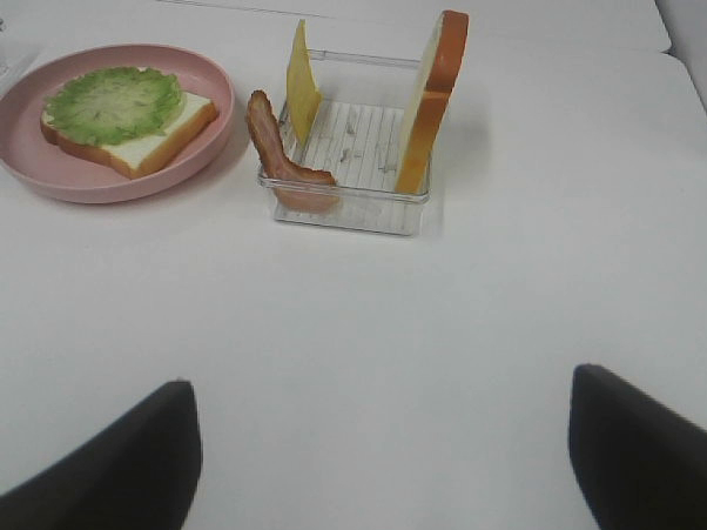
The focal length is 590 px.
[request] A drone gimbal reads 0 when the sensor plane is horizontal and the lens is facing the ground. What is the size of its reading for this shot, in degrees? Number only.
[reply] 40
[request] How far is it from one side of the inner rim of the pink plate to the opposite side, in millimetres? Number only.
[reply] 197
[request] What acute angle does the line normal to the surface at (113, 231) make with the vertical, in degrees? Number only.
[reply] 0
